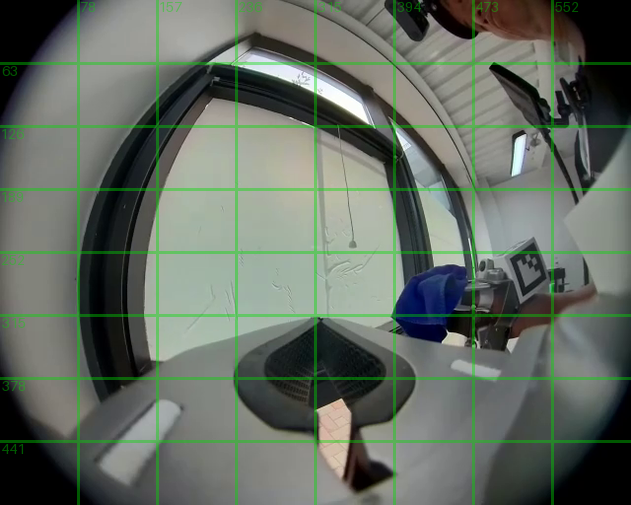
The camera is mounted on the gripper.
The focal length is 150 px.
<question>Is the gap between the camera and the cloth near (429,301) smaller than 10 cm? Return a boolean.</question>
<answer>False</answer>
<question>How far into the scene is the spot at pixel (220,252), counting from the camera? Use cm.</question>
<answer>27.1</answer>
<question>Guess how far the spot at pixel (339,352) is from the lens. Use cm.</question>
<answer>8.3</answer>
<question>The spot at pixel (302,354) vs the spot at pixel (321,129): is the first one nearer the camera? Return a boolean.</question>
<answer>True</answer>
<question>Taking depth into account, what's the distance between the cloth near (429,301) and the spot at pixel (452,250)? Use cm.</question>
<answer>145.3</answer>
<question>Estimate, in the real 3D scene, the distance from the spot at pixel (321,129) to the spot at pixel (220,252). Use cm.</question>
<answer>57.3</answer>
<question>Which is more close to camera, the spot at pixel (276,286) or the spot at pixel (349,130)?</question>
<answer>spot at pixel (276,286)</answer>
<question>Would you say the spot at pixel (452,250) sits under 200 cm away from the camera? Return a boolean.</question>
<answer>True</answer>
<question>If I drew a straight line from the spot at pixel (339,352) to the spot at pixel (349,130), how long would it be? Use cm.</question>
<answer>66.3</answer>
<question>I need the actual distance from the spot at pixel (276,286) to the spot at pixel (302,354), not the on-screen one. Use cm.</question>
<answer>24.8</answer>
